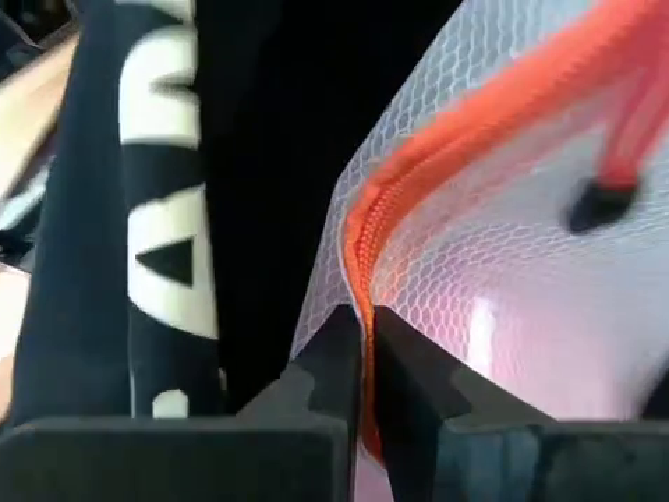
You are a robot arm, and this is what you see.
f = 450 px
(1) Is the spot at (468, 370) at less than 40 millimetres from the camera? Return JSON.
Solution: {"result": false}
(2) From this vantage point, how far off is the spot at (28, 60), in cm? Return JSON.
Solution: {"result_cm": 35.1}
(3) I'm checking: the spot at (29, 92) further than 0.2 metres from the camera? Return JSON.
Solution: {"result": true}
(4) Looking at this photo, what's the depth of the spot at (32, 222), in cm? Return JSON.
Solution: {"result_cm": 30.3}
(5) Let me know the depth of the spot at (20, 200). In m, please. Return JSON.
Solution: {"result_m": 0.313}
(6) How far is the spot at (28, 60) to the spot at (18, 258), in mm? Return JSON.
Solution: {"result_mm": 172}
